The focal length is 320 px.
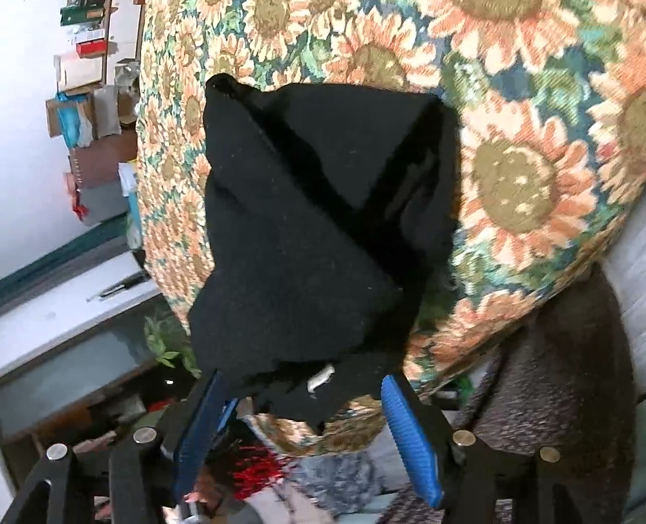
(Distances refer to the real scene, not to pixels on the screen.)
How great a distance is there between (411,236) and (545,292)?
0.274 ft

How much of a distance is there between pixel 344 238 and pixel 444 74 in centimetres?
10.2

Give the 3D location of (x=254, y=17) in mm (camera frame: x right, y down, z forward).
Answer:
(-50, -203, 199)

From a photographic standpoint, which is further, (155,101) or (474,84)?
(155,101)

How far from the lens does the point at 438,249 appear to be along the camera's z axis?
0.17m

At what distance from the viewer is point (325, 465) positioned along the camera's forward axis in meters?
1.28

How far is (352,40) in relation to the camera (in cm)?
15.7

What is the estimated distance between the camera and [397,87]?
0.15 metres

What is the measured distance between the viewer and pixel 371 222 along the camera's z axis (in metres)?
0.17

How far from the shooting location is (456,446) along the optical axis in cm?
6.9

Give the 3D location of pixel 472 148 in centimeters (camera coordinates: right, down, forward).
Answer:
(7.5, -5.7, 13.8)

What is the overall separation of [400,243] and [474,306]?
0.188 ft

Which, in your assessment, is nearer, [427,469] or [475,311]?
[427,469]

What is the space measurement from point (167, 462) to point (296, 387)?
23.4cm

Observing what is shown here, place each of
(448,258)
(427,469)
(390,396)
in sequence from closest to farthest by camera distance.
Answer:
(427,469), (390,396), (448,258)

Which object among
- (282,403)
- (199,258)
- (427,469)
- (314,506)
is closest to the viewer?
(427,469)

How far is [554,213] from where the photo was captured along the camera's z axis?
0.12 m

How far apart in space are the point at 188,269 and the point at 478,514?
524 millimetres

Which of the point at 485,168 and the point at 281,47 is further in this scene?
the point at 281,47

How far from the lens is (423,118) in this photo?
0.445 ft

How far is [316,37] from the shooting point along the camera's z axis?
0.564 feet

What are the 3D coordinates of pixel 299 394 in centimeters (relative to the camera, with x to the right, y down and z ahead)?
(-2.1, 12.6, 28.5)

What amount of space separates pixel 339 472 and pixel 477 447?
151.7cm
